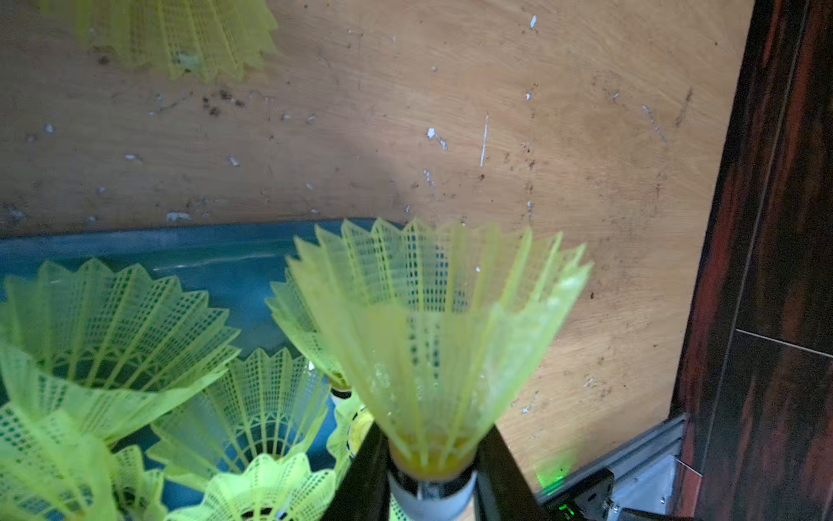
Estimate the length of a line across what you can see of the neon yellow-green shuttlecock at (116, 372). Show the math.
True size ≈ 6.1 cm
Opposite edges: (111, 442), (125, 268)
Size in pixels = √((125 − 111)² + (442 − 268)²) = 175 px
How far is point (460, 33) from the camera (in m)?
0.178
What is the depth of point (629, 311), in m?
0.334
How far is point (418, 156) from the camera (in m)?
0.179
